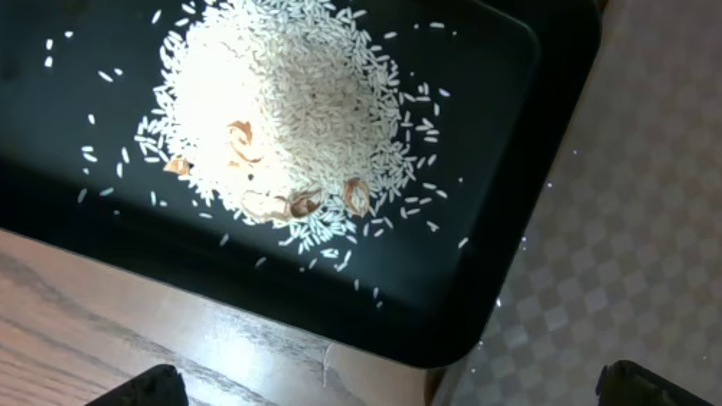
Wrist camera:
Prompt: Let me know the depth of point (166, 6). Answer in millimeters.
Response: around 226 millimeters

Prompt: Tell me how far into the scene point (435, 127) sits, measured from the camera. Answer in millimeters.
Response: around 239 millimeters

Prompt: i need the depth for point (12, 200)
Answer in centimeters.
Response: around 22.1 centimeters

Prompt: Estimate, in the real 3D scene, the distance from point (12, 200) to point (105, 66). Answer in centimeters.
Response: around 7.4 centimeters

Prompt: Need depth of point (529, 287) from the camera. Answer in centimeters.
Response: around 24.9 centimeters

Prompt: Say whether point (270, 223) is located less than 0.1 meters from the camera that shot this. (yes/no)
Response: no

